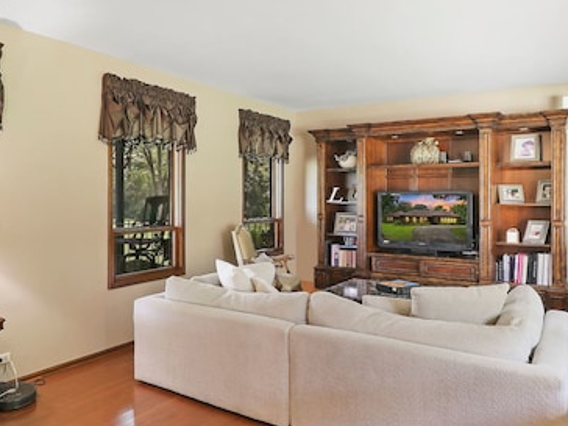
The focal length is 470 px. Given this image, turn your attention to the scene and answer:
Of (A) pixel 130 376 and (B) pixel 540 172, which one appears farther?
(B) pixel 540 172

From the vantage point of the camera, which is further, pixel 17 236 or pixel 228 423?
pixel 17 236

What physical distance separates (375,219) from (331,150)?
1.17 metres

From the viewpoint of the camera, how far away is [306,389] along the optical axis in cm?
268

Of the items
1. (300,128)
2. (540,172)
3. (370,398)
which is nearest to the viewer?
(370,398)

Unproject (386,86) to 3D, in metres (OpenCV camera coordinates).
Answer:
(1.11, -1.39, 5.16)

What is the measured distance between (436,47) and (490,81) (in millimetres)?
1477

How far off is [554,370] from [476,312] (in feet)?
1.63

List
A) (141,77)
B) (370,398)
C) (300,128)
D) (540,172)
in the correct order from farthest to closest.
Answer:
(300,128) > (540,172) > (141,77) > (370,398)

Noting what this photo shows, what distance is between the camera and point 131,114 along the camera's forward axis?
4.15 m

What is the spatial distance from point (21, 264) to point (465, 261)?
429cm

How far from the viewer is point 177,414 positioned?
296cm

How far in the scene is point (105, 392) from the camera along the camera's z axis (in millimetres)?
3281

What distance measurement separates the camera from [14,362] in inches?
133

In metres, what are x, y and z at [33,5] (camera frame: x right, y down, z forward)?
(-1.60, -1.33, 2.94)

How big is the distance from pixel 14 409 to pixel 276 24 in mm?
3078

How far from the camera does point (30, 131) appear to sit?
345 centimetres

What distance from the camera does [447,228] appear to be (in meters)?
5.43

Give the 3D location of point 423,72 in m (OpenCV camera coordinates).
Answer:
(1.35, -1.37, 4.59)

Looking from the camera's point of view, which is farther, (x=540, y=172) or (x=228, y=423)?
(x=540, y=172)

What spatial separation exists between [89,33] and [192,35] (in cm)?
78

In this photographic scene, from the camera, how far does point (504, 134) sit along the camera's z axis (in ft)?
17.2

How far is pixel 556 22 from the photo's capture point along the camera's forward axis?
10.7ft
